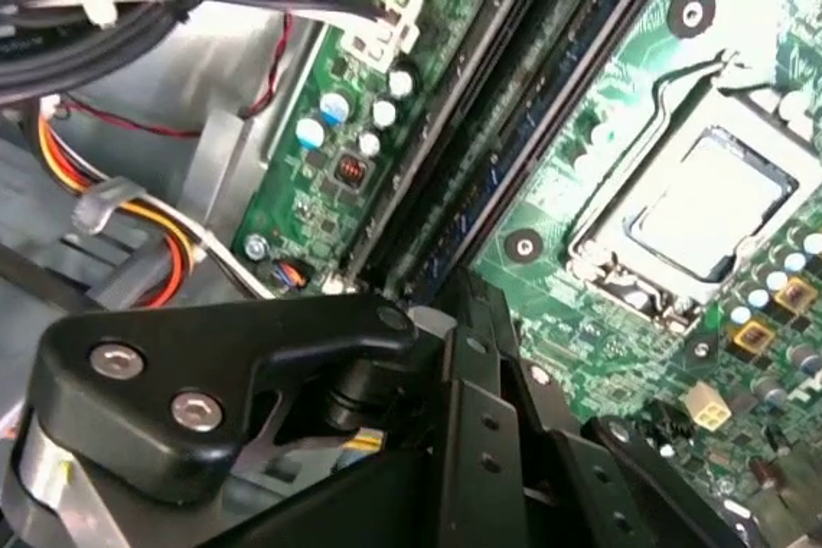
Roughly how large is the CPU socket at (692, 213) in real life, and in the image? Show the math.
Actual size ≈ 6.9 cm
Endpoints: (634, 311), (758, 104)
Apparent size = sqrt((758 - 634)^2 + (311 - 104)^2) = 241 px
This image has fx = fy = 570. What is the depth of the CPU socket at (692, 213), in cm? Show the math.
Distance from the camera = focal length * actual size / apparent size = 570 * 6.9 / 241 = 16.3 cm
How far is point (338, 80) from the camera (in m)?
0.153
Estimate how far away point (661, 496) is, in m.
0.108
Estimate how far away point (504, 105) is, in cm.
15.6
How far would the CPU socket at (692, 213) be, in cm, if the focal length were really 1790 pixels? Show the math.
Distance from the camera = focal length * actual size / apparent size = 1790 * 6.9 / 241 = 51.2 cm
